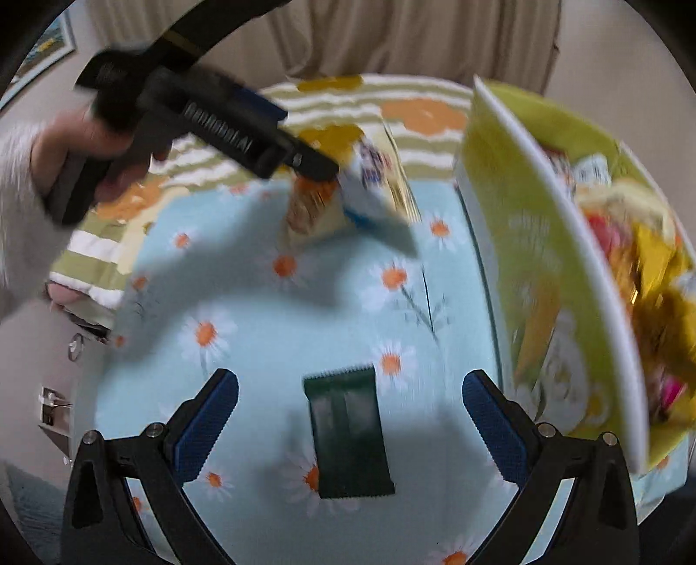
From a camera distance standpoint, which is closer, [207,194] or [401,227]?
[401,227]

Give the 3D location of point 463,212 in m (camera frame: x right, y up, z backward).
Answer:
(0.122, 0.093, -0.261)

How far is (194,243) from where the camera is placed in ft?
0.858

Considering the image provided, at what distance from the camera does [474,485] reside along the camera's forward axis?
146 millimetres

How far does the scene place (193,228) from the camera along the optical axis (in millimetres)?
273

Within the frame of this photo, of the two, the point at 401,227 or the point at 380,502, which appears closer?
the point at 380,502

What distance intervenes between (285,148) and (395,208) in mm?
108

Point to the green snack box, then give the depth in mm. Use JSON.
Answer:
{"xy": [543, 260], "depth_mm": 121}

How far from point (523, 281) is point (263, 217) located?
0.252m

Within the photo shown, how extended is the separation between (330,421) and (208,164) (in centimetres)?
79.0

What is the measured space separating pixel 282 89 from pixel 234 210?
93.9 centimetres

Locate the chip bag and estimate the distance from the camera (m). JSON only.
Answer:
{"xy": [370, 195], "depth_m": 0.200}

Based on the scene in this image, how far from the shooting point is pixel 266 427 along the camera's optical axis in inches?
6.93

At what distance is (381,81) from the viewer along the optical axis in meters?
0.807

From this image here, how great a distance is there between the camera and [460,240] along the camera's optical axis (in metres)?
0.244

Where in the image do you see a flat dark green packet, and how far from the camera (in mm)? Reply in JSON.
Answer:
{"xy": [348, 430], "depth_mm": 171}

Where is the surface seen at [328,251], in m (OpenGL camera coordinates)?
(-0.020, 0.042, -0.243)

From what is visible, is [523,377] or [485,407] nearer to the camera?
[485,407]

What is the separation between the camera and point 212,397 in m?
0.087

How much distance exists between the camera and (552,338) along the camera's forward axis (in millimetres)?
114
